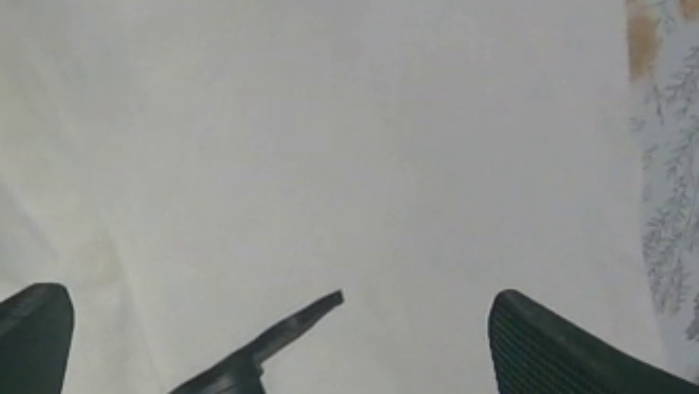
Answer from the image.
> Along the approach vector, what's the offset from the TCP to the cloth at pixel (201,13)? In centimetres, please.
Approximately 12.4 centimetres.
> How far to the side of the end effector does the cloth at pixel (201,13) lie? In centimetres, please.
Left by 2.3 centimetres.
